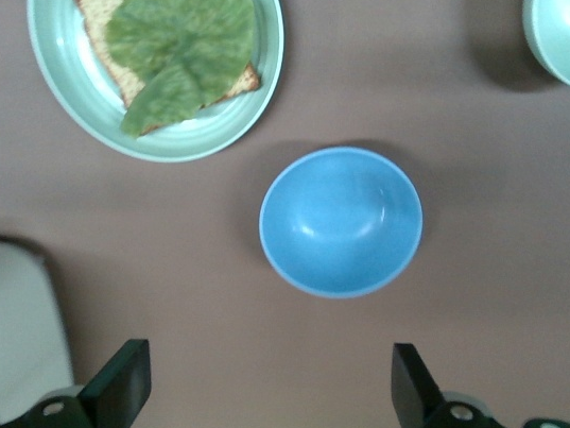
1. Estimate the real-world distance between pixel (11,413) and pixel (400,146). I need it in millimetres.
Approximately 420 mm.
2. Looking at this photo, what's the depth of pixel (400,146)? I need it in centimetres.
Approximately 36.8 cm.
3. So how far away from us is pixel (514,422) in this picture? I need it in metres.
Approximately 0.475 m.
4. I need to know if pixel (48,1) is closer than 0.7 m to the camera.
Yes.
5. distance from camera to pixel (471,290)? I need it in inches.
Approximately 16.4 in.
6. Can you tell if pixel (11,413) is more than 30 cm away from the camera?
Yes.
